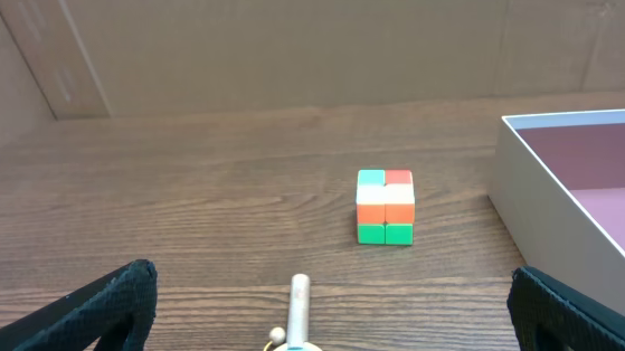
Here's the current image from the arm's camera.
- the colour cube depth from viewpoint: 32.1 centimeters
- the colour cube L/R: Right
